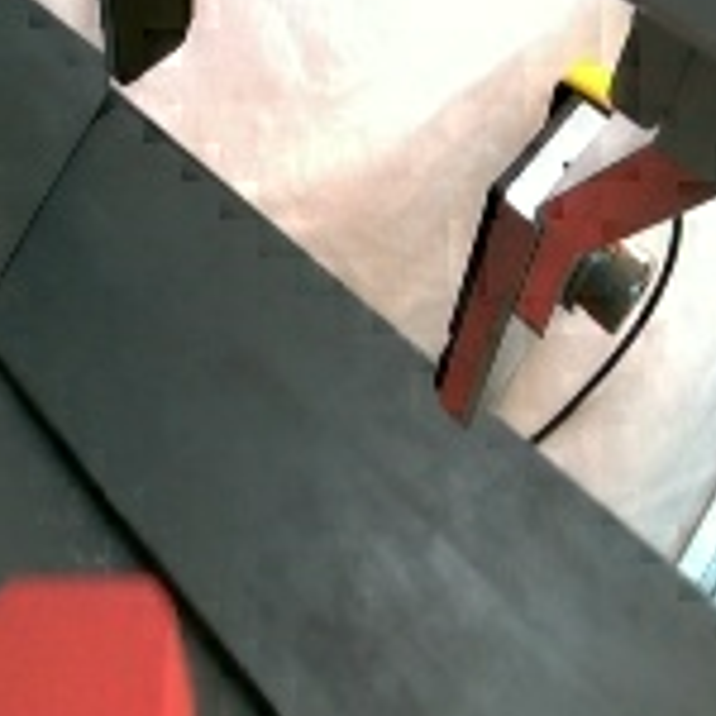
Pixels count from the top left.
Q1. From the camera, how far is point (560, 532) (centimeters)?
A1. Somewhere near 43.6 cm.

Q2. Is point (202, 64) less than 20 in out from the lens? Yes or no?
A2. No

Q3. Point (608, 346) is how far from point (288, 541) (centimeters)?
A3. Around 27.0 cm.

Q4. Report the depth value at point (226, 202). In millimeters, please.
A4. The depth is 552 mm.

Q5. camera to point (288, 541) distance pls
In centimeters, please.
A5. 40.9 cm or so.

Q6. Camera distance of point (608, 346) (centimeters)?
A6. The depth is 55.6 cm.

